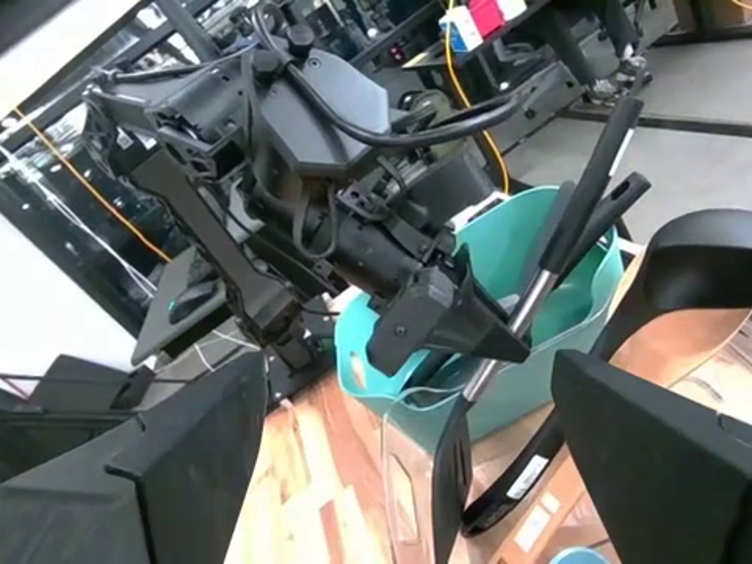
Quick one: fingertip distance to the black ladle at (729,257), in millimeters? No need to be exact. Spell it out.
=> two hundred twenty-six millimetres
